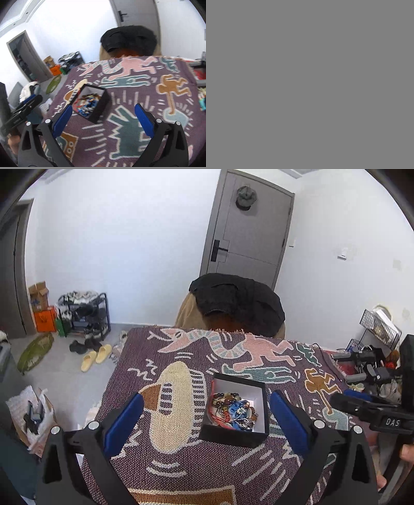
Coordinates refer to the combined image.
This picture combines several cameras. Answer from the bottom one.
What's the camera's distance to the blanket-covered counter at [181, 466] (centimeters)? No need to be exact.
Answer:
19 centimeters.
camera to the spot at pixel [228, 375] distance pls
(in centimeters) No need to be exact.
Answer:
30 centimeters.
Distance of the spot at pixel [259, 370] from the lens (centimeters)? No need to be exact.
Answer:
42 centimeters.
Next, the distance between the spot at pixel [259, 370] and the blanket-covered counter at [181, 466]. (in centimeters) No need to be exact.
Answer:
31 centimeters.
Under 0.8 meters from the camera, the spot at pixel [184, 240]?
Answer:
Nope.
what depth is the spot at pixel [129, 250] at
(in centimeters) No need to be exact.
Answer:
125 centimeters.
